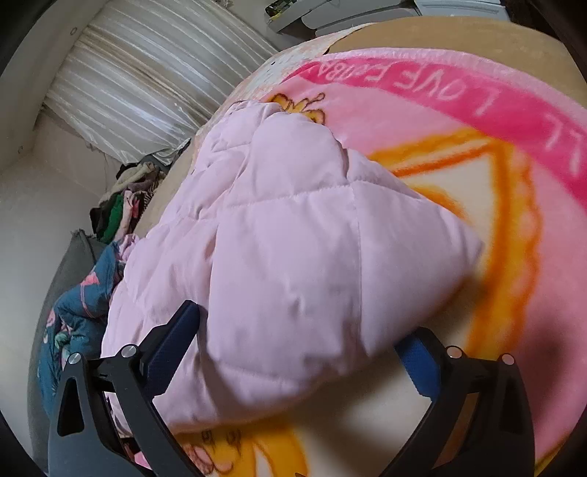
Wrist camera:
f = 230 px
distance camera to the spot at pixel x=109, y=164 = 192 centimeters
the jacket at x=278, y=264 observed depth = 8 centimeters
the spot at pixel x=322, y=257 vs the spot at pixel x=143, y=401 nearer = The spot at pixel x=143, y=401
